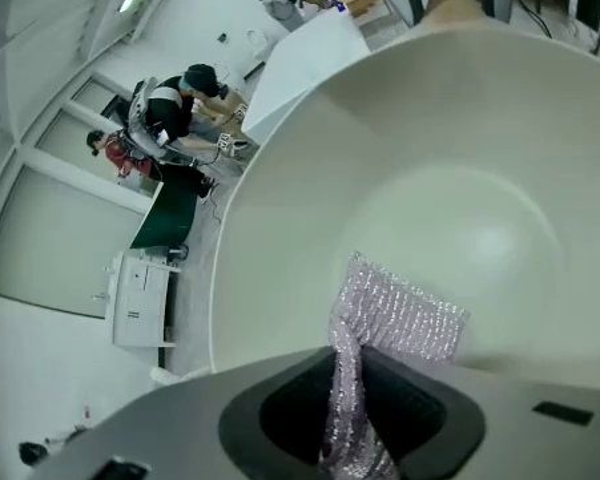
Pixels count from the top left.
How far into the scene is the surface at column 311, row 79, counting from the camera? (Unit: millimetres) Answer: 775
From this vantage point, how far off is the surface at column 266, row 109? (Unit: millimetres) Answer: 938
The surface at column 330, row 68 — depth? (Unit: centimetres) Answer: 71.3
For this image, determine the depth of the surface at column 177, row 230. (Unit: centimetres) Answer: 255.0
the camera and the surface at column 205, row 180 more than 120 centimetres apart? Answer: Yes.
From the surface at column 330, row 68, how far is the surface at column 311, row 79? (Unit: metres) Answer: 0.097
